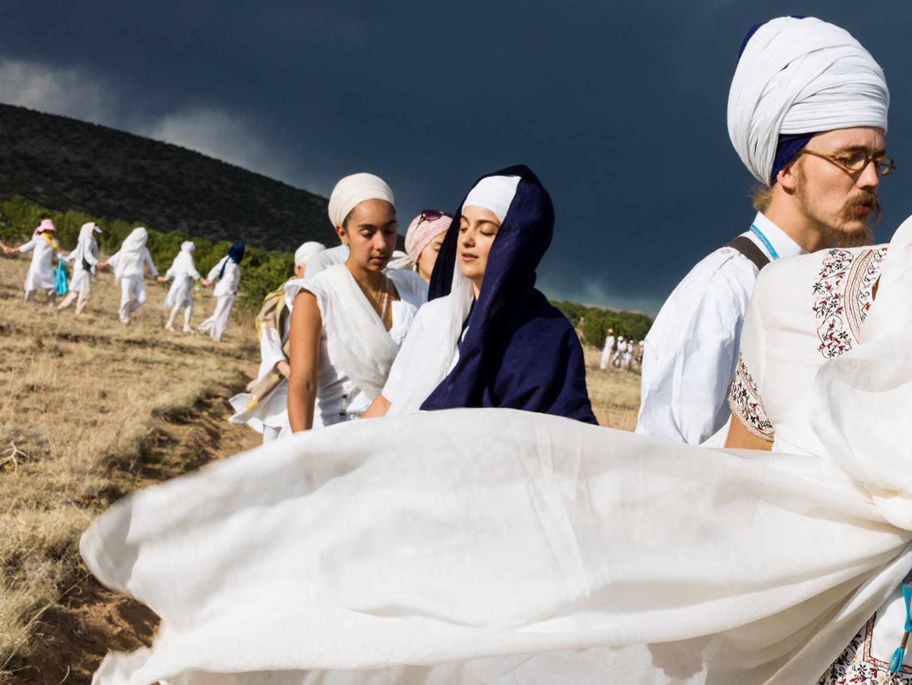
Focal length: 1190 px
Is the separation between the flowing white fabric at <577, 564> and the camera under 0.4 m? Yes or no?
no
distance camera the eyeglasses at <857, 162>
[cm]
154.6 cm
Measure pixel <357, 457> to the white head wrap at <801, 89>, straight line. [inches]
35.5 in
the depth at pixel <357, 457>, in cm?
84.6 cm
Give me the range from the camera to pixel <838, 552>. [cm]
86.0 cm
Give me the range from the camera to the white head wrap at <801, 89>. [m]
1.514 m
